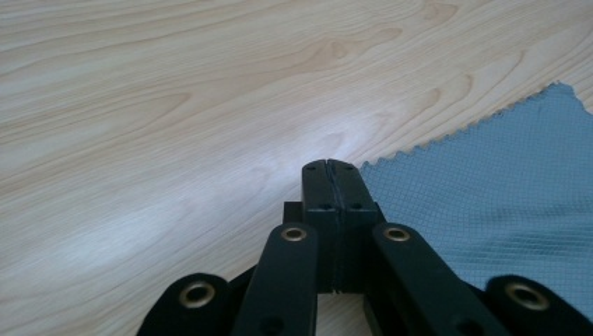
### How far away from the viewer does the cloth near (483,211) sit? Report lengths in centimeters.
17.3cm or so.

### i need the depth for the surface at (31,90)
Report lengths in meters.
Estimated at 0.162m.

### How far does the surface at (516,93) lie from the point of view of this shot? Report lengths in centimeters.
It's roughly 22.0cm from the lens.

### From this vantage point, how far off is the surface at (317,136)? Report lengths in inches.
Maybe 7.0in.

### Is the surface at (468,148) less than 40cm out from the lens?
Yes.

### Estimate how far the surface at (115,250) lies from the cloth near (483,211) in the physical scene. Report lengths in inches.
approx 7.6in

